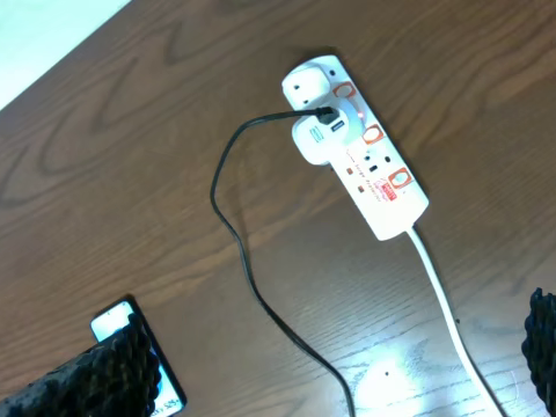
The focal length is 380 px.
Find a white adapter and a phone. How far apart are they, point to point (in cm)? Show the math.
White adapter: at (342, 139), depth ~ 36.2 cm
Phone: at (110, 320), depth ~ 48.4 cm
Gap in the image plane ~ 36.4 cm
Depth gap = 48.4 - 36.2 = 12.2 cm
Total distance = sqrt(gap in the image plane**2 + depth gap**2) = sqrt(36.4**2 + 12.2**2) = 38.4 cm
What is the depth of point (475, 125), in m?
0.39
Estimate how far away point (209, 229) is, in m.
0.46
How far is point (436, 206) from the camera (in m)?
0.40
